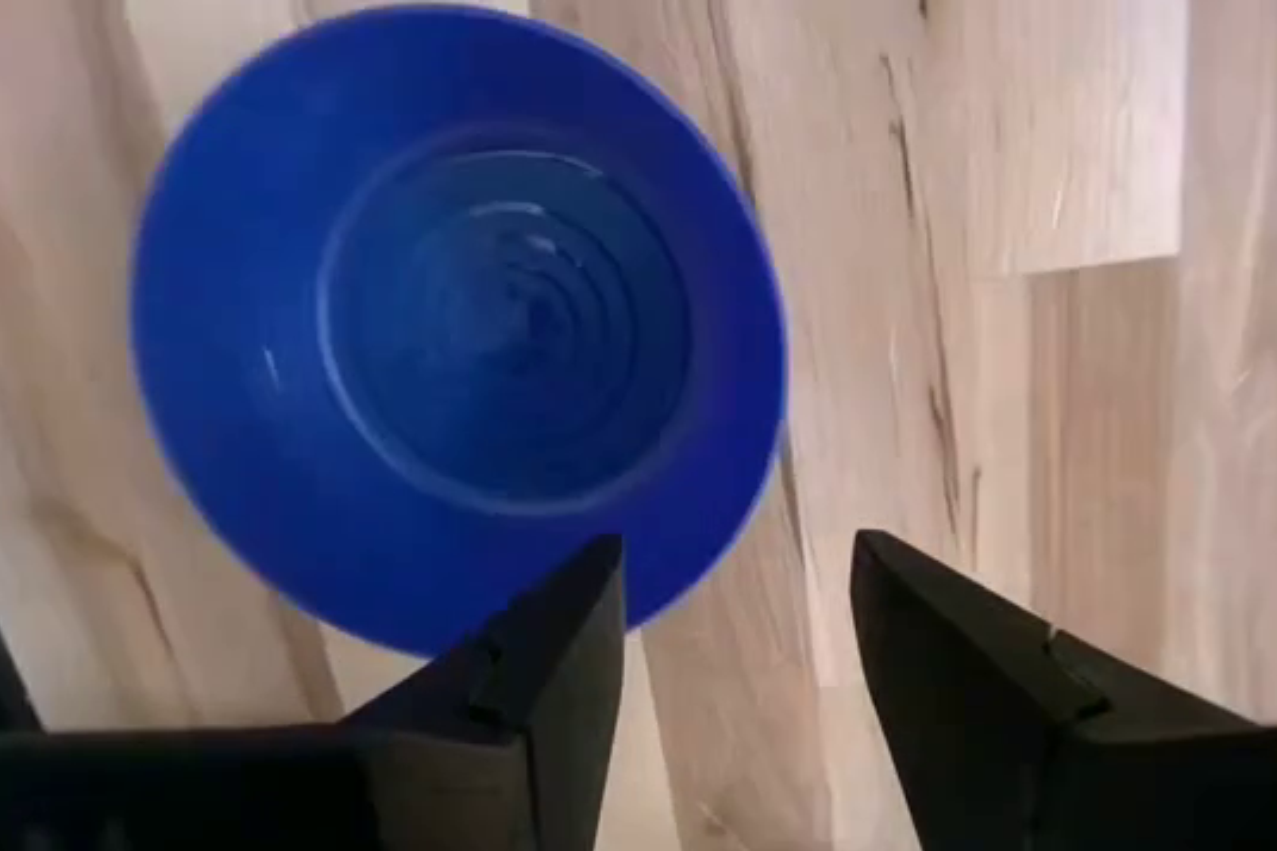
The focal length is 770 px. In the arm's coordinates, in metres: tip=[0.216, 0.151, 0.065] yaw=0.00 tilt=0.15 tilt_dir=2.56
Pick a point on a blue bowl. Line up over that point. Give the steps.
Blue bowl: at (456, 308)
Going straight down, the gripper lands at: (760, 420)
Gap right in the picture ≈ -0.071 m
Gap up in the picture ≈ 0.026 m
Picture right, in the arm's axes = (cos(yaw), sin(yaw)) = (cos(0.00), sin(0.00)) = (1.000, 0.000)
Picture up, in the arm's axes = (-sin(yaw), cos(yaw)) = (0.000, 1.000)
Move = gap right × picture right + gap up × picture up = -0.071 × (1.000, 0.000) + 0.026 × (0.000, 1.000) = (-0.071, 0.026) m
Target = tip + move = (0.216, 0.151) + (-0.071, 0.026) = (0.145, 0.177) m
Distance to move = √((-0.071)² + 0.026²) = 0.076 m
Lined up before moving (within 0.02 m)? 0.076 ≥ 0.02, so no
